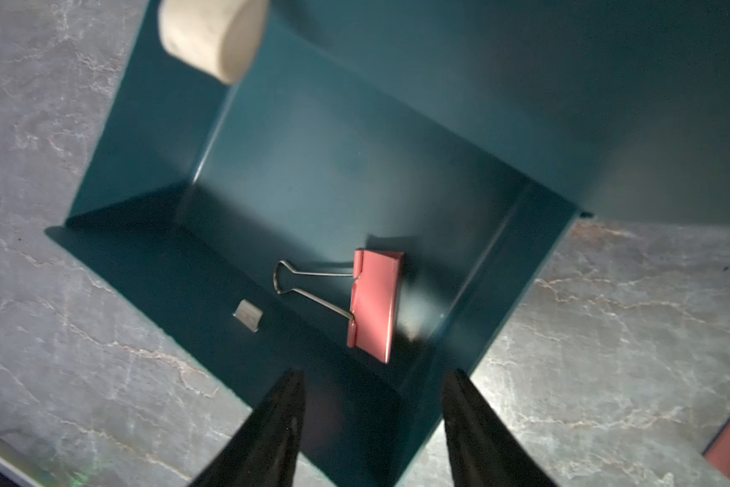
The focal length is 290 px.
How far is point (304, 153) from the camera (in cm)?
17.2
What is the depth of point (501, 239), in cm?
14.6
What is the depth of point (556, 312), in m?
0.148
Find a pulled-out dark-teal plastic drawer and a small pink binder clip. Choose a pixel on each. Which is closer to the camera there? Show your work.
Pulled-out dark-teal plastic drawer: at (293, 166), depth ≈ 17.3 cm
Small pink binder clip: at (375, 272), depth ≈ 14.7 cm
Compare the depths: 14.7 < 17.3
Closer: small pink binder clip
